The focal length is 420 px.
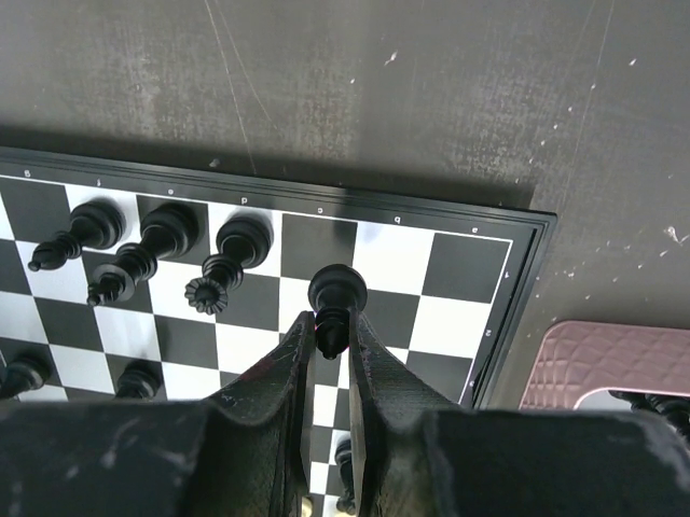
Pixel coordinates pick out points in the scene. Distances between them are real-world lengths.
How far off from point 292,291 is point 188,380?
0.098 metres

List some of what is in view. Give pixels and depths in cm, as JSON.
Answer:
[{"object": "board", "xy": [458, 267], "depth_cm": 20.2}]

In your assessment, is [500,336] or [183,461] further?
[500,336]

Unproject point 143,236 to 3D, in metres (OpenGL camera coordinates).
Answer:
(-0.090, 0.011, -0.188)

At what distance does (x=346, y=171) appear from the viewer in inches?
8.08

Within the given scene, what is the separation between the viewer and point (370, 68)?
182 millimetres

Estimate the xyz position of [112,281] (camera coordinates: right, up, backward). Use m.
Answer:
(-0.088, -0.007, -0.159)

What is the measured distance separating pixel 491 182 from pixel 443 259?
43 mm

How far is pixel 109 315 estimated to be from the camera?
23.7 centimetres

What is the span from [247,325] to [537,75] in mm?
184

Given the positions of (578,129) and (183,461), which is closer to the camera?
(183,461)

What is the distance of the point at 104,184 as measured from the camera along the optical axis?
0.199 meters

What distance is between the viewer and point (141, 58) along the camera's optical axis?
0.620 ft

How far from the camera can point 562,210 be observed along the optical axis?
8.05 inches

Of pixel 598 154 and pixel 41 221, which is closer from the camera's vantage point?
pixel 598 154

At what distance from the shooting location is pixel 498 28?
6.70 inches

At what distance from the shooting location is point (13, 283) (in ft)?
0.767

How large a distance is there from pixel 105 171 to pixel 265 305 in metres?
0.099
